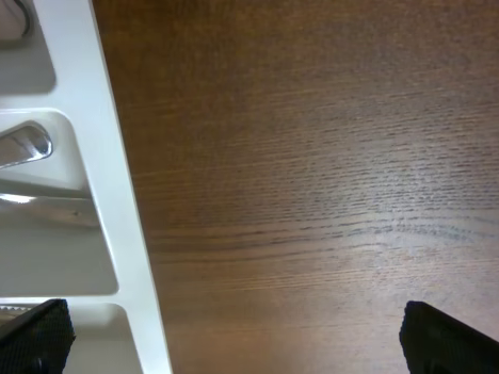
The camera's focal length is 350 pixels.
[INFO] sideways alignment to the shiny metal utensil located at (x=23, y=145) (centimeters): left 11
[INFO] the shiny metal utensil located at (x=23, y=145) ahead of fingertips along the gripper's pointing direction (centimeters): 10
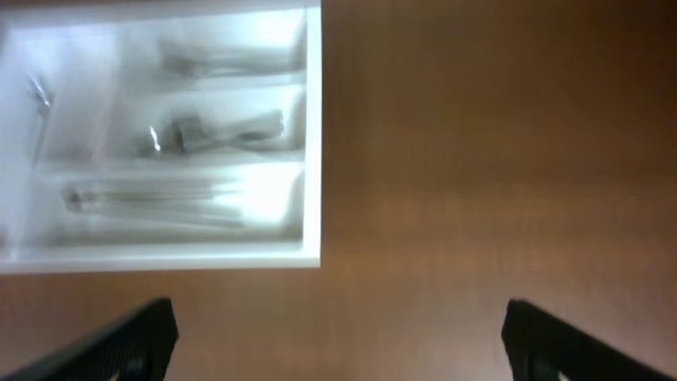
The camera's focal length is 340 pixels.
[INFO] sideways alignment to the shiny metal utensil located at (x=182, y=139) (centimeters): left 22
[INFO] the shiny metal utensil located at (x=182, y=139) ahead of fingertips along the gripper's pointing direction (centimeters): 39
